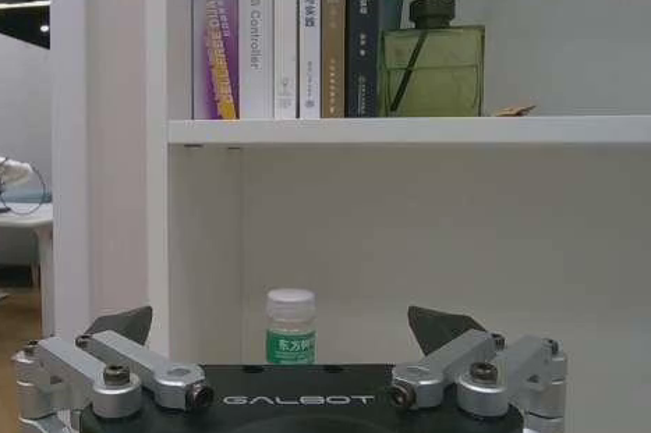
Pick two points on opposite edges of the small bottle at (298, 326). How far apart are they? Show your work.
Actual size ≈ 3.9 cm
Opposite edges: (268, 326), (315, 326)
Apparent size = 315 - 268 = 47 px
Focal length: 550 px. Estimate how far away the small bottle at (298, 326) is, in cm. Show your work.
Distance from the camera = focal length × actual size / apparent size = 550 × 3.9 / 47 = 45.6 cm
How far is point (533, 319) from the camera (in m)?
0.595
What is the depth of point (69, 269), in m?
0.717
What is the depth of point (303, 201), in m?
0.643
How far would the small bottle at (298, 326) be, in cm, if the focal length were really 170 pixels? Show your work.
Distance from the camera = focal length × actual size / apparent size = 170 × 3.9 / 47 = 14.1 cm
